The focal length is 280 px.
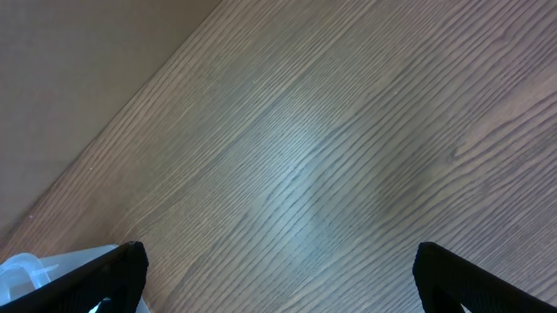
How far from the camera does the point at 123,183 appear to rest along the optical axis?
0.433 meters

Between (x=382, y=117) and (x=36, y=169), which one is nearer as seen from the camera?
(x=382, y=117)

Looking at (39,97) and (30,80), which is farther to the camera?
(39,97)

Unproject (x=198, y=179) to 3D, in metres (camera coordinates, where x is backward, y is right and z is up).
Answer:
(-0.407, -0.111, -0.035)

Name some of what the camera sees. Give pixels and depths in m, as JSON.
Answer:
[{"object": "bin", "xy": [36, 266], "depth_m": 0.303}]

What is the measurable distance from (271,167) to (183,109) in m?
0.161

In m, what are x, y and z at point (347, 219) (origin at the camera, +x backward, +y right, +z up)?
(-0.359, 0.091, -0.082)

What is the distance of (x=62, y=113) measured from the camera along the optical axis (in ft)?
1.220

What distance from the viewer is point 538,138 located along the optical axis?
1.048ft

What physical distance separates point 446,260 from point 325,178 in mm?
291

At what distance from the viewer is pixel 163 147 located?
422mm

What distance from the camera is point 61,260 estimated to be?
33.5 centimetres

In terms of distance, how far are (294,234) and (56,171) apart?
1.275 feet

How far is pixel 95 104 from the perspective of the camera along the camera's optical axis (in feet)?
1.309

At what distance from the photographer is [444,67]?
0.345 metres

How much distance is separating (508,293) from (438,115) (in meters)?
0.330

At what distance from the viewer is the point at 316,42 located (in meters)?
0.381
